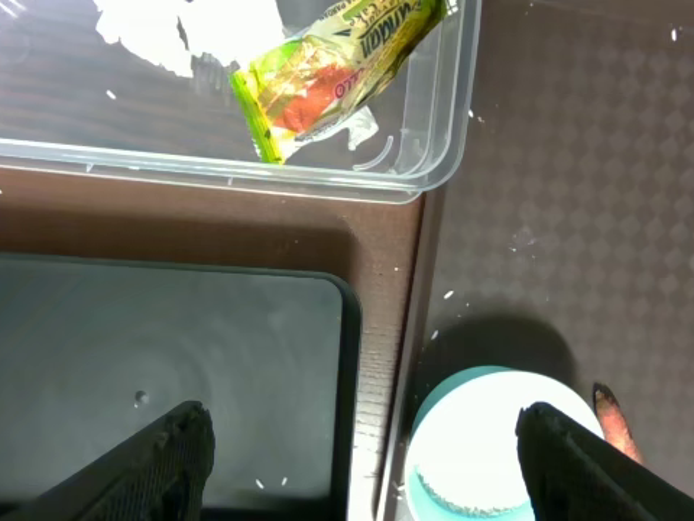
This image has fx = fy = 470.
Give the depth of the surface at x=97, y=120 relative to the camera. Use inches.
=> Looks like 11.2 in.
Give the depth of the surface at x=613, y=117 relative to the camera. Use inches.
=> Looks like 11.7 in.
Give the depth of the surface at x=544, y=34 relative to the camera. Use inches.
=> Looks like 11.4 in.
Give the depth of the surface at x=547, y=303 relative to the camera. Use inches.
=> Looks like 12.1 in.
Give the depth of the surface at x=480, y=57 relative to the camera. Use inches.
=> Looks like 11.4 in.
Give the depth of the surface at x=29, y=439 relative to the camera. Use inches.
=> Looks like 11.9 in.
